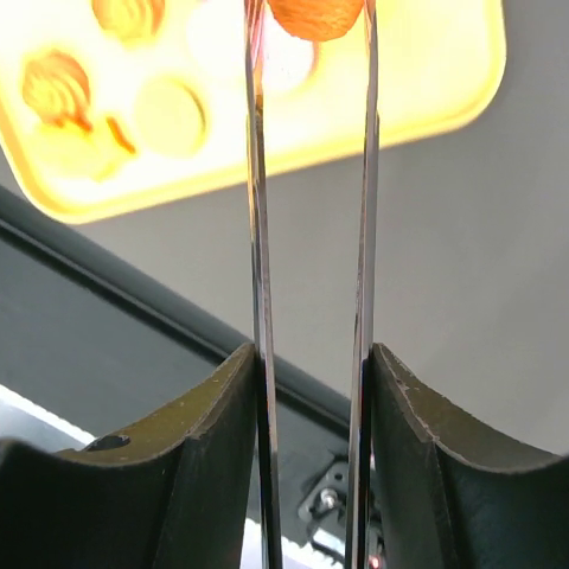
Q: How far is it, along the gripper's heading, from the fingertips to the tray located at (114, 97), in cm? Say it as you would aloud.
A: nineteen centimetres
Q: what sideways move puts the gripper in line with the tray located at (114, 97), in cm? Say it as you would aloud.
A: left thirteen centimetres
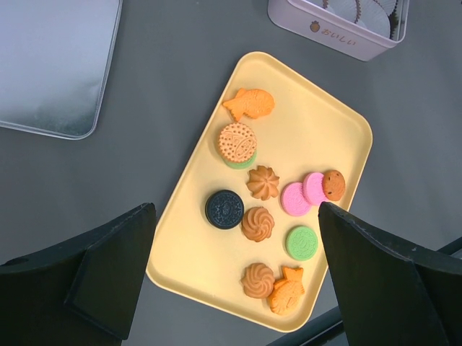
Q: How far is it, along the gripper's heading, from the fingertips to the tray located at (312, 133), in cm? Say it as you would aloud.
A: twenty-one centimetres
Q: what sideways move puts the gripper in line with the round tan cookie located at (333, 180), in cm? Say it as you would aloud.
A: right thirteen centimetres
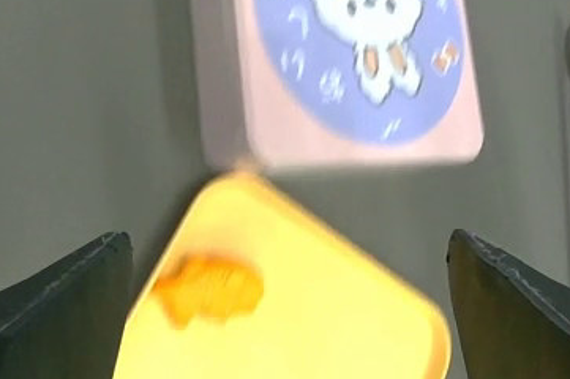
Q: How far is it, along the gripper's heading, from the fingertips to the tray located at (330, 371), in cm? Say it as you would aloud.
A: seven centimetres
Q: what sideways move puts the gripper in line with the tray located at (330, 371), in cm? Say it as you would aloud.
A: right three centimetres
